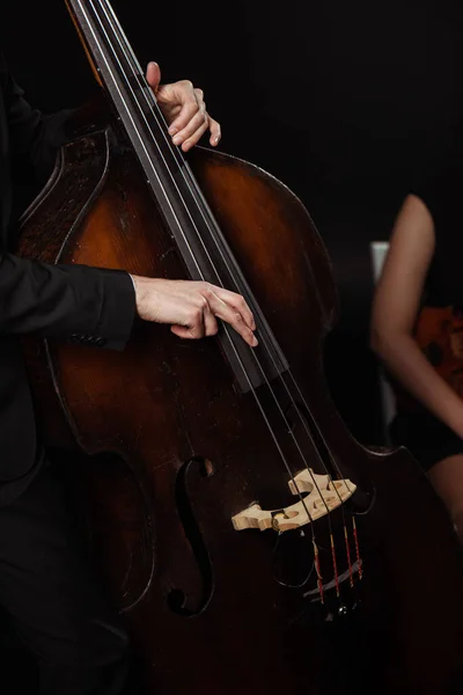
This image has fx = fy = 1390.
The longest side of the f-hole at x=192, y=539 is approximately 0.6 ft.
